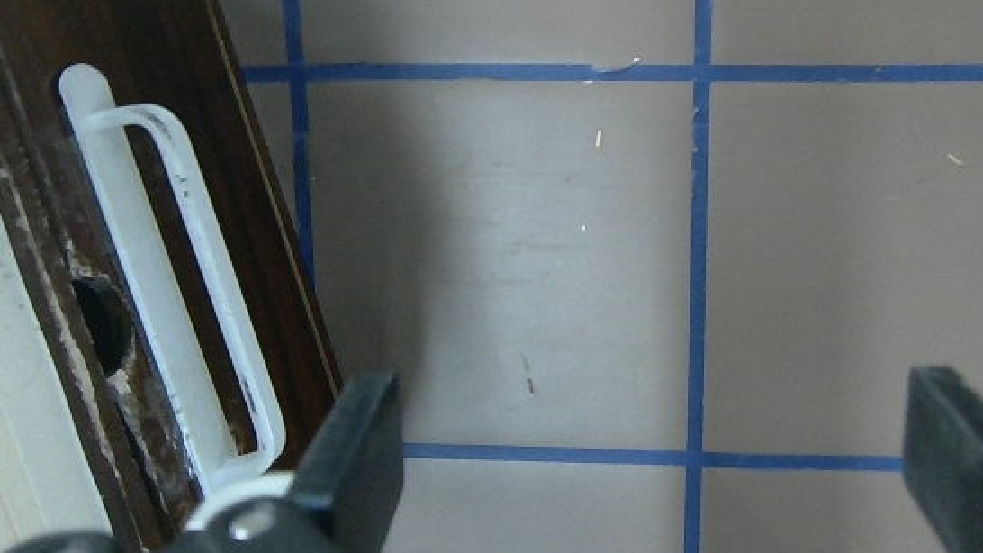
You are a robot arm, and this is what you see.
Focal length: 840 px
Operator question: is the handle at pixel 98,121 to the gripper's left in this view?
Yes.
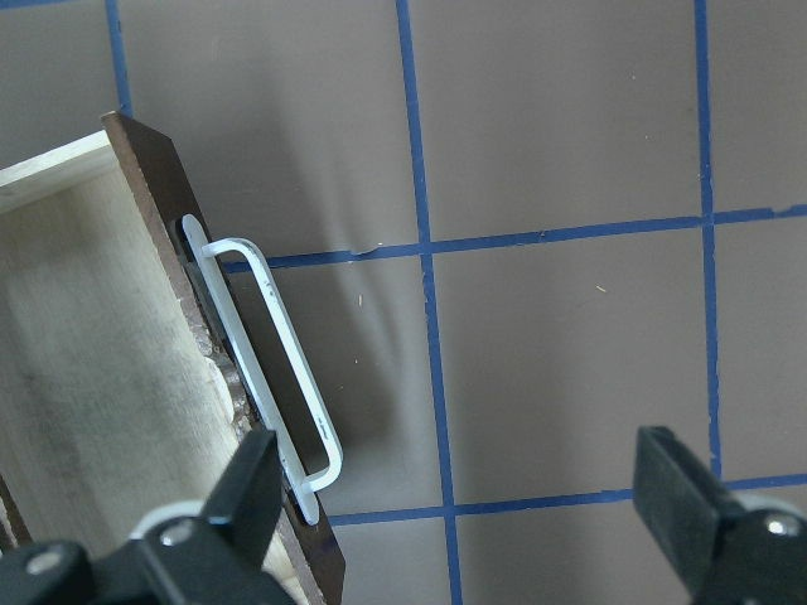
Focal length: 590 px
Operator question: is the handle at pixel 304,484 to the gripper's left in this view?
Yes.
